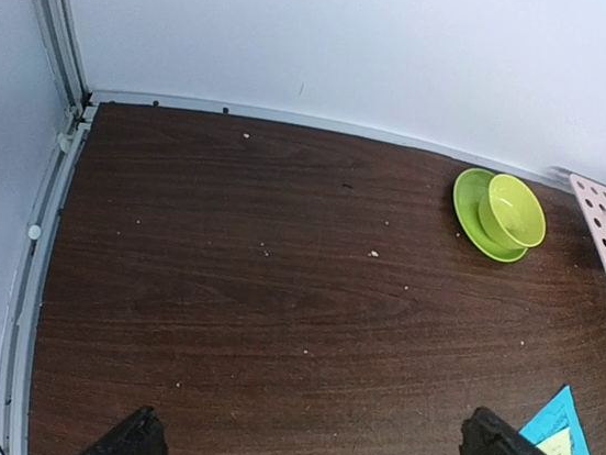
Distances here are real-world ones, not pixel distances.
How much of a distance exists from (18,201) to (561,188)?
0.888m

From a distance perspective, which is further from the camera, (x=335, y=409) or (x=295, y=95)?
(x=295, y=95)

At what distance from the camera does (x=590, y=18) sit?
1.042 feet

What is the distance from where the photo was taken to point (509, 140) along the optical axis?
0.540m

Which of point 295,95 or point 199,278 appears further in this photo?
point 295,95

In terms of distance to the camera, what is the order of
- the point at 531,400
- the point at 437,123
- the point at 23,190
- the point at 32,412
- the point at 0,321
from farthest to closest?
the point at 437,123 > the point at 531,400 > the point at 23,190 > the point at 0,321 > the point at 32,412

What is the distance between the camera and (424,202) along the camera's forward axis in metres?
0.483

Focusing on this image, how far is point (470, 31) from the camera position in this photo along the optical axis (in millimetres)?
372

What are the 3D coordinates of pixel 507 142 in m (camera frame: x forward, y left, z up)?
(0.546, -0.342, 0.146)

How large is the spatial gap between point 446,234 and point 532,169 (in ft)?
0.997

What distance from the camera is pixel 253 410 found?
1.047 ft

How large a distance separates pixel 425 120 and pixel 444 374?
355mm

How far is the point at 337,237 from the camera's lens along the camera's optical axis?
0.424 m

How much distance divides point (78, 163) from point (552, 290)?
0.691 m

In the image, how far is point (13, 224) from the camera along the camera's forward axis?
335 mm

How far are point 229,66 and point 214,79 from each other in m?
0.031

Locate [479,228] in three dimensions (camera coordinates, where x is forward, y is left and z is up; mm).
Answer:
(480, -247, 1)

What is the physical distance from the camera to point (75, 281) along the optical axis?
1.064ft

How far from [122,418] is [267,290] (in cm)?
19.5

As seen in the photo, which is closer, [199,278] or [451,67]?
[199,278]

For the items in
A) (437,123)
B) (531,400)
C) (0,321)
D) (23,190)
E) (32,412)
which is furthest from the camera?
(437,123)

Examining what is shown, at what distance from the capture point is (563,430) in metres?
0.386

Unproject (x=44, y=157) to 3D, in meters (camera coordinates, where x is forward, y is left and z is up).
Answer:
(0.396, 0.336, 0.094)
